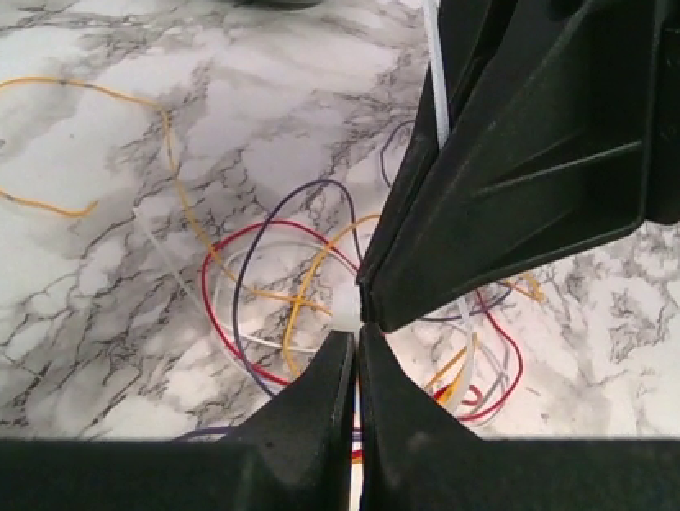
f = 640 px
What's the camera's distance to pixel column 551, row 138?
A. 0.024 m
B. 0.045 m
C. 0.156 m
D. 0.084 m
C. 0.156 m
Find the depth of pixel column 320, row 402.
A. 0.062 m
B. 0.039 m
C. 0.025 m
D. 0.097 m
D. 0.097 m
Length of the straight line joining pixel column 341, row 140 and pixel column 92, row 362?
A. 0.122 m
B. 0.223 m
B. 0.223 m
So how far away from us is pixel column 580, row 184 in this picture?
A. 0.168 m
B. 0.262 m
A. 0.168 m
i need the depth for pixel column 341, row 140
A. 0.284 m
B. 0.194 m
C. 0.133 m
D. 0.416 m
D. 0.416 m
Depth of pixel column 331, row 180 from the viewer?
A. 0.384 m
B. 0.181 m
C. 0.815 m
A. 0.384 m
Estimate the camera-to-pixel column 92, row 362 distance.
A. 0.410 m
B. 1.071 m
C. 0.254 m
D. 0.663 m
C. 0.254 m
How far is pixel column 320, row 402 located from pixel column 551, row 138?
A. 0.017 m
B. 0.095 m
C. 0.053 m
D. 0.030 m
B. 0.095 m
